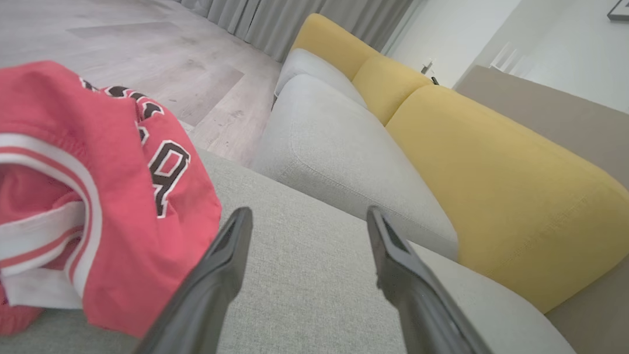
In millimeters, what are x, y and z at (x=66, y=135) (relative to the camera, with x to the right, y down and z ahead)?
(-117, -20, 130)

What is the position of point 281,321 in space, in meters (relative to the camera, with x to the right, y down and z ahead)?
(-0.025, 0.113, 0.216)

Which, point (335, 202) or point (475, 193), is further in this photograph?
point (475, 193)

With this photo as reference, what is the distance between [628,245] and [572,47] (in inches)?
50.04

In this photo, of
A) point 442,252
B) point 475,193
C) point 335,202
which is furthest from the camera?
point 475,193

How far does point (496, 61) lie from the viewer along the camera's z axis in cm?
164.7

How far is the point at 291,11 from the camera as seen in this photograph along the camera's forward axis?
3.151 metres

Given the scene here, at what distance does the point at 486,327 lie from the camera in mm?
378

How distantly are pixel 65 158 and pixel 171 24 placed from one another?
100.82 inches

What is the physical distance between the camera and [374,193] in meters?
0.673

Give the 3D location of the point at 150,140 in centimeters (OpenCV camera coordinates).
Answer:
(-10.2, -2.3, 17.7)

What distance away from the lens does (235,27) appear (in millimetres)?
3176

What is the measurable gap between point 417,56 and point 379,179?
210.5 centimetres

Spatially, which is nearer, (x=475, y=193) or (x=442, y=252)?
(x=442, y=252)

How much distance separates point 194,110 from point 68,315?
124.3 centimetres

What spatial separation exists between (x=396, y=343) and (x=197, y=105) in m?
1.326

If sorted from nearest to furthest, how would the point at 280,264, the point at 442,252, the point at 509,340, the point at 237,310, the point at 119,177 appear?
the point at 119,177, the point at 237,310, the point at 280,264, the point at 509,340, the point at 442,252

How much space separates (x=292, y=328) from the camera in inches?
8.54

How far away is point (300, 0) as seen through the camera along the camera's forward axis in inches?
122.24

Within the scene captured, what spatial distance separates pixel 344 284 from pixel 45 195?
24.8 cm

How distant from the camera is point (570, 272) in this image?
0.696 m

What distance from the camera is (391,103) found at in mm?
1683

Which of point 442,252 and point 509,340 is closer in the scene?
point 509,340
